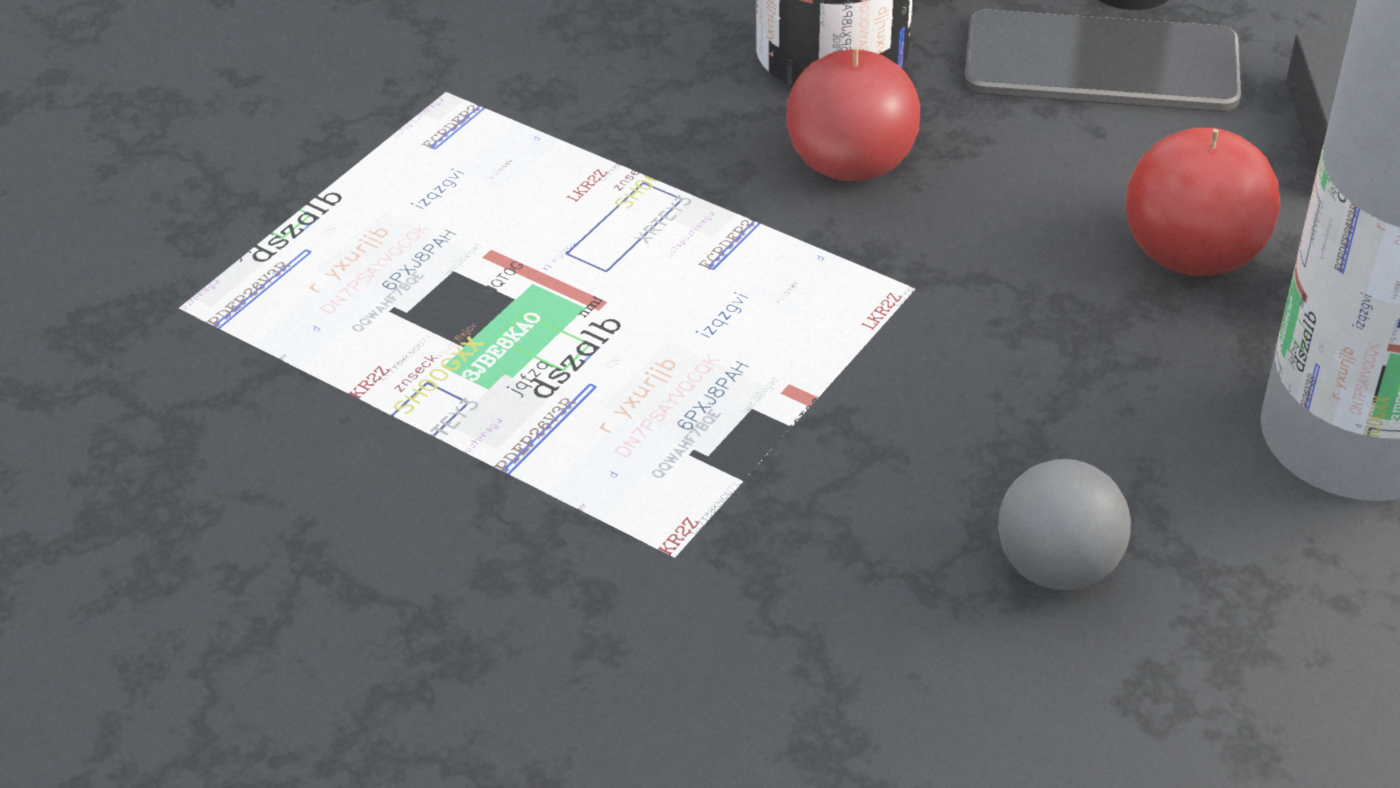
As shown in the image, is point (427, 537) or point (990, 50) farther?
point (990, 50)

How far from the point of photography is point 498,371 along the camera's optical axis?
1.043 meters

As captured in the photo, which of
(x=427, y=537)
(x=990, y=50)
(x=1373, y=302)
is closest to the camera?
(x=1373, y=302)

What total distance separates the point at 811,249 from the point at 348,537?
0.285 m

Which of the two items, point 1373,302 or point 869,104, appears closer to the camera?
point 1373,302

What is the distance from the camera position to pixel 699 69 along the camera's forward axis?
1213mm

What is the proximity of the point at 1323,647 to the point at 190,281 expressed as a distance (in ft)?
1.869

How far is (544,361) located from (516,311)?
39 millimetres

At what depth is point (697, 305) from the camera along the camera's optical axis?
1074mm

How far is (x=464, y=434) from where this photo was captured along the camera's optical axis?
1013 millimetres

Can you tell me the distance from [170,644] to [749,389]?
11.43 inches

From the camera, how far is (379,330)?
106.5cm

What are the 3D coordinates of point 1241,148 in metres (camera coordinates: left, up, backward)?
(-0.260, 0.118, -1.050)

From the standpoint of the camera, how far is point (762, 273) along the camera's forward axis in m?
1.090

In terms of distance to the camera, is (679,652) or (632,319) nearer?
(679,652)

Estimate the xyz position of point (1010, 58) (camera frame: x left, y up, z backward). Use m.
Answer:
(-0.171, 0.185, -1.202)

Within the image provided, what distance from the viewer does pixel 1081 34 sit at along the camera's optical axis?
121.7cm

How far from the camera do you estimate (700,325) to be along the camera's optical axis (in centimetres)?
106.4

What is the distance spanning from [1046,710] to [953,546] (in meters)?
0.095

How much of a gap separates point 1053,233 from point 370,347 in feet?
1.141

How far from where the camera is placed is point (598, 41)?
48.55 inches

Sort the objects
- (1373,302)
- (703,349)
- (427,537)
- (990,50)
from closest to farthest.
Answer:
(1373,302) → (427,537) → (703,349) → (990,50)

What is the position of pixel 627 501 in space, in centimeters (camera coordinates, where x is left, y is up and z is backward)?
(3.3, -4.8, -98.2)
